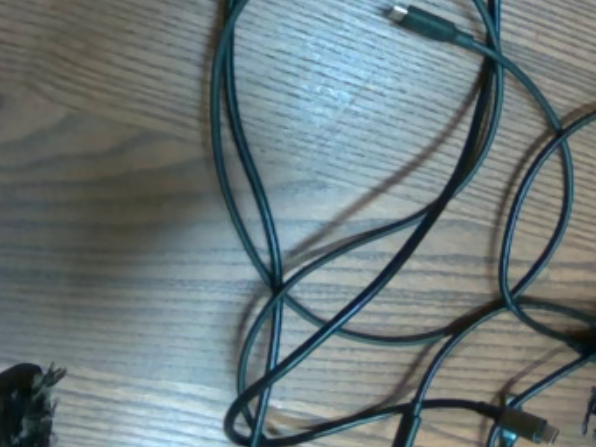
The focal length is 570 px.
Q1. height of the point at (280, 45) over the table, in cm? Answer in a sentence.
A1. Relative to the table, the height of the point at (280, 45) is 0.0 centimeters.

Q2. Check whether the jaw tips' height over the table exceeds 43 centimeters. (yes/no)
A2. no

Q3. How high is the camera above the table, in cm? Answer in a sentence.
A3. The lens's height over the table is 26.6 centimeters.

